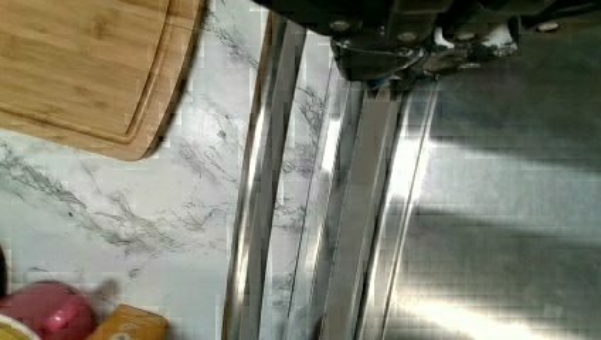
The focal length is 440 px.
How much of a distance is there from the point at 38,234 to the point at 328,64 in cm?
32.4

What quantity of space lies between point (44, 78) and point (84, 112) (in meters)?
0.045

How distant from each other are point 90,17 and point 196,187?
17.3 centimetres

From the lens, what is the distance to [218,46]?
39.5 centimetres

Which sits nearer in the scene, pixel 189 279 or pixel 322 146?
pixel 322 146

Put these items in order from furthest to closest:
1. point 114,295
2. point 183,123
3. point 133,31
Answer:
point 114,295 > point 183,123 > point 133,31

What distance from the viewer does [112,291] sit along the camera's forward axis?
43.4cm

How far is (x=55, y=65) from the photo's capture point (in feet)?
1.260

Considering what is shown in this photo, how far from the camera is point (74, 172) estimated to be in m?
0.417

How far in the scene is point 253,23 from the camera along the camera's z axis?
392 millimetres

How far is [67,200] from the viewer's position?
421 millimetres

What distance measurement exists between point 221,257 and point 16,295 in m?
0.189

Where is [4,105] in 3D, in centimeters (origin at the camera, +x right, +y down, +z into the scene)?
(-27.0, -5.4, 39.1)

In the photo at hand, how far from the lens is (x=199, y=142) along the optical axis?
409 millimetres

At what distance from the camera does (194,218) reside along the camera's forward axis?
42.0 centimetres

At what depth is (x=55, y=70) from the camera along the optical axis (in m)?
0.385

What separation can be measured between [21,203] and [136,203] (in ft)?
0.370

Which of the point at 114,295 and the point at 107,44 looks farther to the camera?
the point at 114,295

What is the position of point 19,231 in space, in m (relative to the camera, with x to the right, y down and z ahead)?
(-0.281, 0.065, 0.428)

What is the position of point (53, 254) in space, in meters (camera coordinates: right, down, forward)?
(-0.249, 0.087, 0.430)

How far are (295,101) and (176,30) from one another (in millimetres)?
119

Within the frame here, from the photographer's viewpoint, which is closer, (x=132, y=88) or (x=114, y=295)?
(x=132, y=88)

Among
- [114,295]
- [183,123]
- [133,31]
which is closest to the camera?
[133,31]
